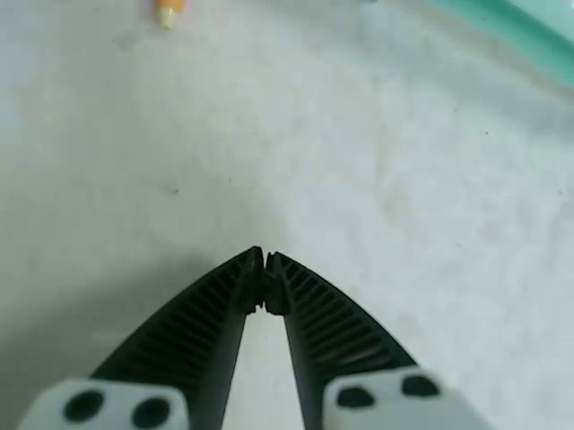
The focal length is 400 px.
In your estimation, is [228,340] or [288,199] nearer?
[228,340]

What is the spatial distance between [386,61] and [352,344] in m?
0.12

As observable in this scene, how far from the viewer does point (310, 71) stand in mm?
158

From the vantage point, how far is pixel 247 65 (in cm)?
15.3

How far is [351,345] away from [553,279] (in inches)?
4.91

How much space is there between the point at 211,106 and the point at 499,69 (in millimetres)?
123

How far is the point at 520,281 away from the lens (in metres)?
0.17

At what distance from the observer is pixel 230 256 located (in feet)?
0.48

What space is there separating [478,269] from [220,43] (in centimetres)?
13.5

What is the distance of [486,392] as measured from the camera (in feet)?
0.53

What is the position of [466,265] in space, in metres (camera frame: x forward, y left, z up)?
(0.164, -0.069, -0.020)

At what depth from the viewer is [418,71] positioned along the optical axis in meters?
0.17

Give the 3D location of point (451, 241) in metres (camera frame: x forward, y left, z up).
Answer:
(0.164, -0.063, -0.011)

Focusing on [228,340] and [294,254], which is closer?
[228,340]

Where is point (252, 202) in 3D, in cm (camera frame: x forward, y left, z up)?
(14.9, 1.6, 0.5)

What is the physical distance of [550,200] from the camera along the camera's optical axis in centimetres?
17.6

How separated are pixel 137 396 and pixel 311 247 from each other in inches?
3.49

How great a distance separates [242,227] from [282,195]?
0.02 metres

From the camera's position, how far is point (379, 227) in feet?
0.52

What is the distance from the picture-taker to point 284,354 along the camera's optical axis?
0.15 meters

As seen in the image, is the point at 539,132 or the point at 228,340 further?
the point at 539,132
